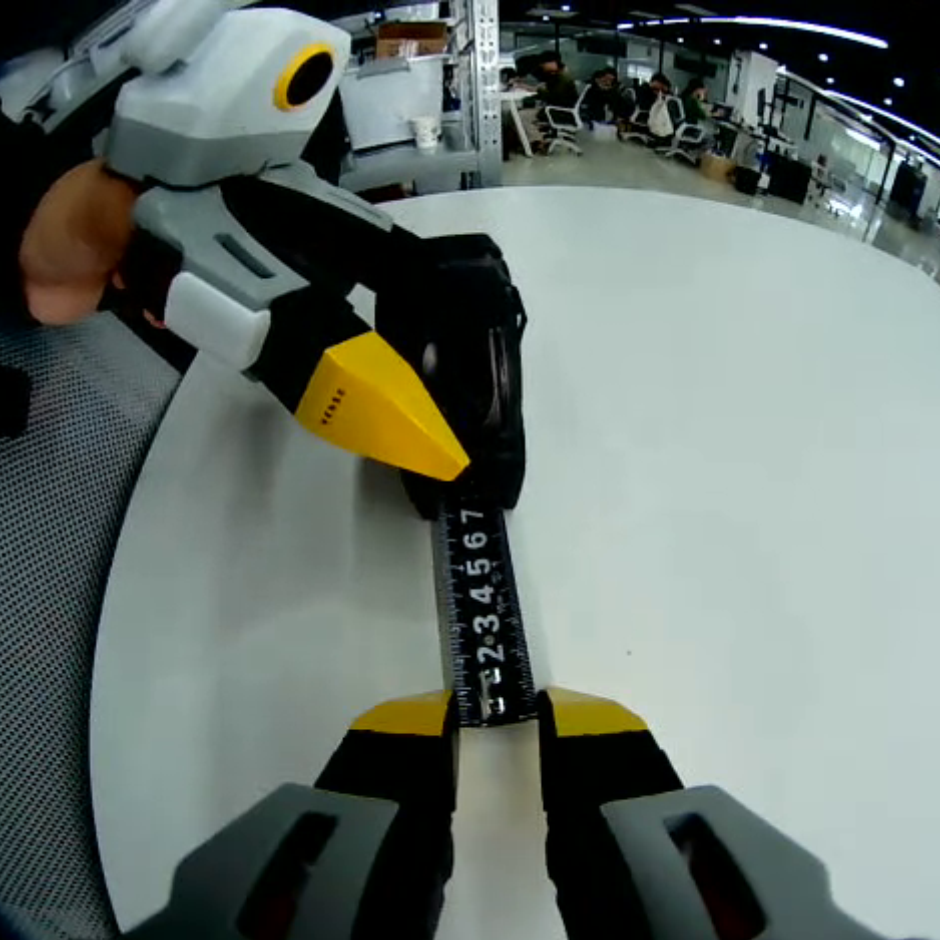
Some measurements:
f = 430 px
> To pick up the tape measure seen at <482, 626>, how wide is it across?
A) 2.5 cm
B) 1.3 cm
A) 2.5 cm
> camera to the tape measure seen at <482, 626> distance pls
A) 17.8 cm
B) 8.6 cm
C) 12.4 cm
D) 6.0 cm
C) 12.4 cm
